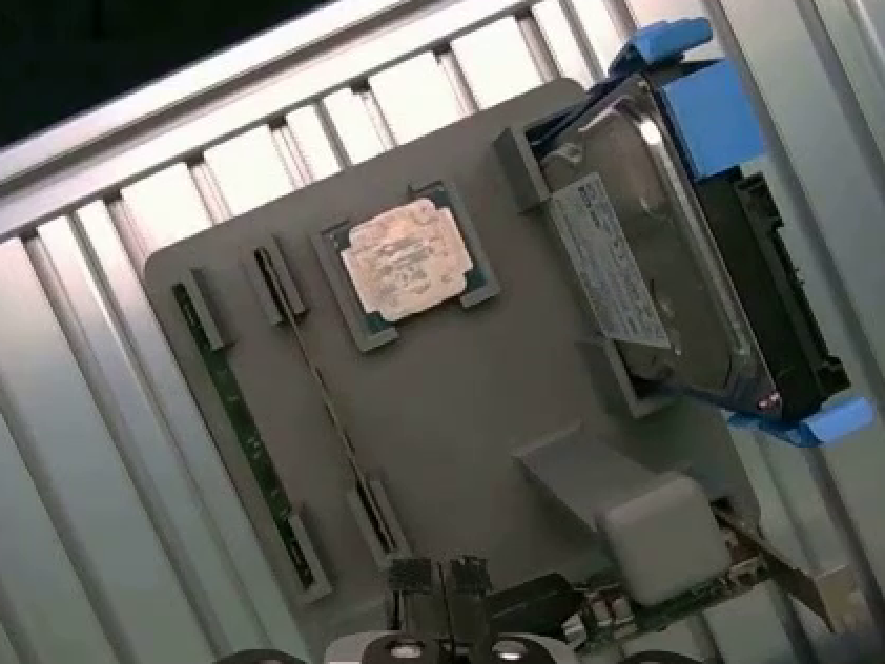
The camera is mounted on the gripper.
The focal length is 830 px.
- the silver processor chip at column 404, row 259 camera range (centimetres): 34.5
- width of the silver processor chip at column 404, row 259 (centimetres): 5.0
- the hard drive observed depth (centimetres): 23.1
